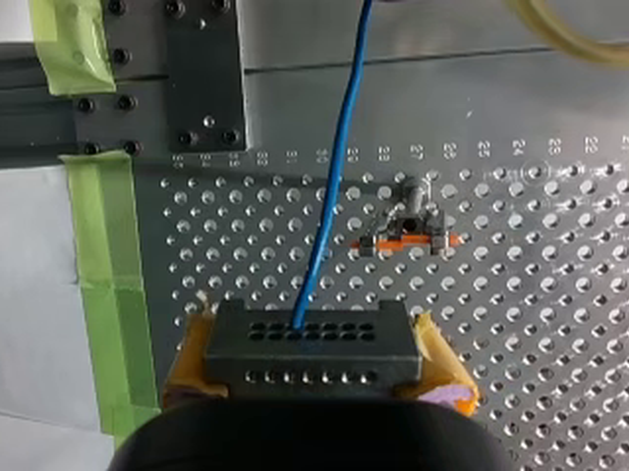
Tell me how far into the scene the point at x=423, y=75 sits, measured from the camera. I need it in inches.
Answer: 14.3 in
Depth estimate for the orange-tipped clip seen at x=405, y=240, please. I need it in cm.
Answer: 22.2 cm
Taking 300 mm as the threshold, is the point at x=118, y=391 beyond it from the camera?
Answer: Yes
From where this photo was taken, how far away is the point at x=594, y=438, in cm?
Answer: 38.7 cm
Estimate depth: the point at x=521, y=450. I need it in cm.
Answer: 39.7 cm
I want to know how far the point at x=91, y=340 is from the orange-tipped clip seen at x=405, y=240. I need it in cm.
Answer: 31.0 cm
